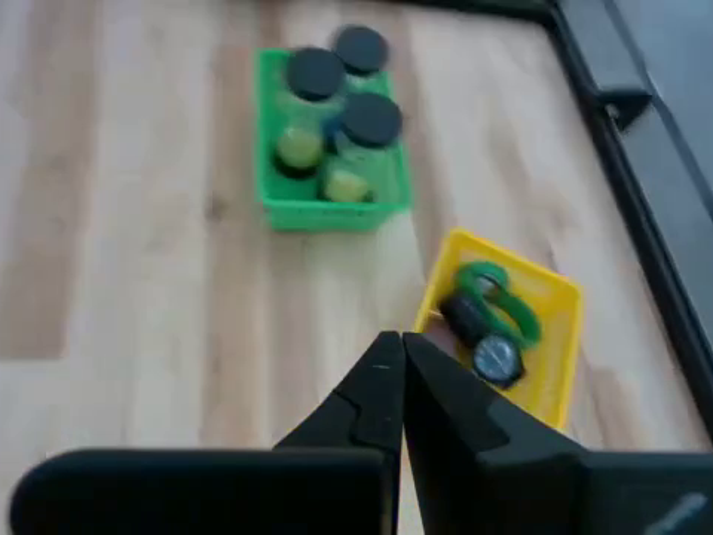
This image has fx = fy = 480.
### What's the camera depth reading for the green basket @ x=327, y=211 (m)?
~0.363 meters

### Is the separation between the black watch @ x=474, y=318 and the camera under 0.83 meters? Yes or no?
yes

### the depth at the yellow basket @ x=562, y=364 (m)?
~0.352 meters

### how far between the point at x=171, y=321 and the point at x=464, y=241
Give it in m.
~0.223 meters

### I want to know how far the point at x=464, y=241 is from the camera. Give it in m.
~0.372 meters

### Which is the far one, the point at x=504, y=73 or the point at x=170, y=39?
the point at x=504, y=73

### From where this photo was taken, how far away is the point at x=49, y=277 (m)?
~0.329 meters

